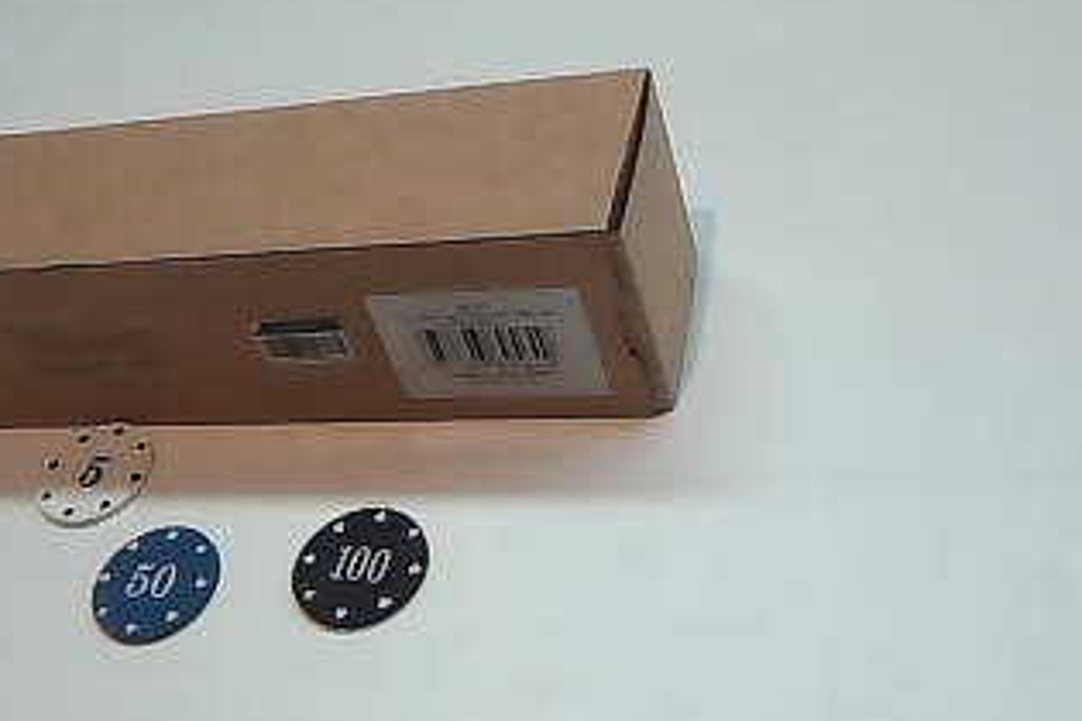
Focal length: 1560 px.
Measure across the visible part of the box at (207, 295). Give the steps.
True size ~ 9.0 cm
Endpoints: (189, 118), (220, 422)
Apparent size = sqrt((220 - 189)**2 + (422 - 118)**2) = 306 px
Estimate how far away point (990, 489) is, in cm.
37.5
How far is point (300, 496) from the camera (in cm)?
44.4
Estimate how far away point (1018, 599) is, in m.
0.354
